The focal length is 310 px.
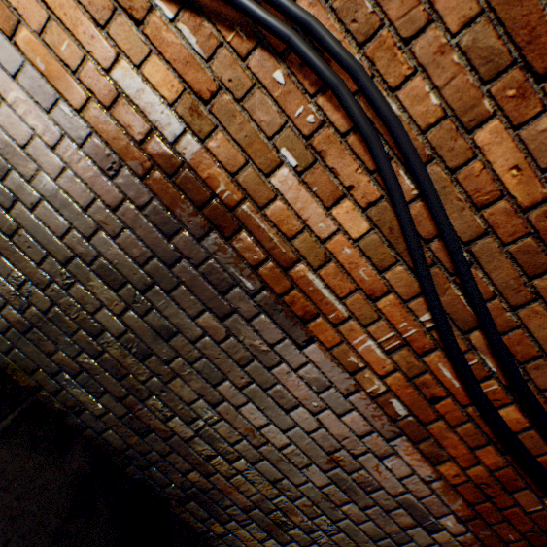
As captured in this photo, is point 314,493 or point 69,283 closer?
point 69,283

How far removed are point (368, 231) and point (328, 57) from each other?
565mm

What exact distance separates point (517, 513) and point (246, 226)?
6.08ft

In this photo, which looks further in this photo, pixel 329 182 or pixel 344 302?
pixel 344 302

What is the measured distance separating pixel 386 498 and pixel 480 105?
177 cm

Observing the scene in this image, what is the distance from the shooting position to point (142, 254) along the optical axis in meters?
1.29

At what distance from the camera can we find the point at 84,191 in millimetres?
1227

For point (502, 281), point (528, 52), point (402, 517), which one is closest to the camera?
point (528, 52)

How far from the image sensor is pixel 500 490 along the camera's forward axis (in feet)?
4.83

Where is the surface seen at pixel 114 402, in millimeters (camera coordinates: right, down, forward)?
(-813, 656, 1599)

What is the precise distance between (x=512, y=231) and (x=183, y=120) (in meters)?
1.17

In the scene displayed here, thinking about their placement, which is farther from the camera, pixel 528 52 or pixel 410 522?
pixel 410 522

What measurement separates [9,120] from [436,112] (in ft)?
4.97

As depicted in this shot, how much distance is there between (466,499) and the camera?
153 centimetres

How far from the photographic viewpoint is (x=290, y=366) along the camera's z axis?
1.39m

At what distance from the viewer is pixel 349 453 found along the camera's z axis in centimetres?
152

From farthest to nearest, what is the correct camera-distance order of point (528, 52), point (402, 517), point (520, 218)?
1. point (402, 517)
2. point (520, 218)
3. point (528, 52)

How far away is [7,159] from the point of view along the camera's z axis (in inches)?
48.0

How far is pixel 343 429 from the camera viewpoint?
58.2 inches

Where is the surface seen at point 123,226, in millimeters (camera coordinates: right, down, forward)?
(-609, -191, 1258)

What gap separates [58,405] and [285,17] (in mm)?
2001

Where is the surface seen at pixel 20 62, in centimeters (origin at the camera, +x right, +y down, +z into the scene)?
(-90, -75, 109)

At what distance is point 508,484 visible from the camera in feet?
4.76
